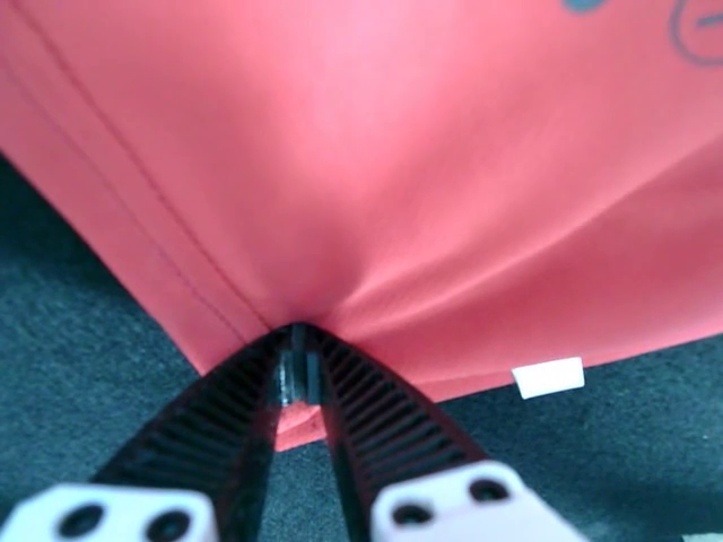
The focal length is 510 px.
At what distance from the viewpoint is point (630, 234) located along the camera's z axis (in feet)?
0.381

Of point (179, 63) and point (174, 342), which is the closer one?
point (179, 63)

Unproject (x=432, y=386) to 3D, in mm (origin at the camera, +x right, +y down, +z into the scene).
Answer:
(23, 35, 145)

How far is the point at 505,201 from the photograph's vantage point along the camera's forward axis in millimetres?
114

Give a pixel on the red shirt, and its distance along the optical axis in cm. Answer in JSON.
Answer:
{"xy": [373, 171], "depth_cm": 11.3}

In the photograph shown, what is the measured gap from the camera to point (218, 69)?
0.339 feet

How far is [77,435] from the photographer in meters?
0.182

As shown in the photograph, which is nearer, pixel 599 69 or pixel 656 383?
pixel 599 69

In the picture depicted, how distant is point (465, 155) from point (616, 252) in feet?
0.140

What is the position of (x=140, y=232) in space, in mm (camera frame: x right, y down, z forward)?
(-51, -8, 126)

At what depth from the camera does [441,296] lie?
12.9 cm

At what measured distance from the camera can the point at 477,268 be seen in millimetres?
124

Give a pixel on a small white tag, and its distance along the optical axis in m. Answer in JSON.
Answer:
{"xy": [549, 378], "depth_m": 0.140}

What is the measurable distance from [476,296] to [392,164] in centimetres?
4.1

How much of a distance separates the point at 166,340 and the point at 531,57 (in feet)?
0.385

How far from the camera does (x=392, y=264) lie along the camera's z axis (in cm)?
12.4

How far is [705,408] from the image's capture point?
14.1cm

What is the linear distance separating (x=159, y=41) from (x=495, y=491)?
0.328 feet
